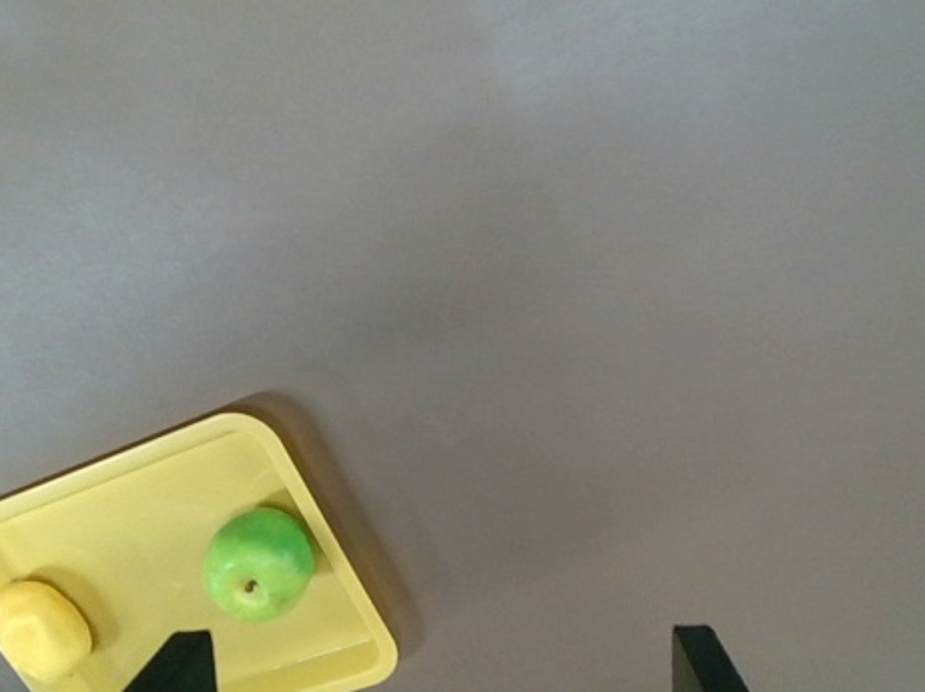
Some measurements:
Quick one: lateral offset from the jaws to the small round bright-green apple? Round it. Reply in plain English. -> The horizontal offset in the image from the tool tip to the small round bright-green apple is 16 centimeters to the left.
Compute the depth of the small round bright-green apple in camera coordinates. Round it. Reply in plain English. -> The distance from the camera to the small round bright-green apple comes out to 57 centimeters.
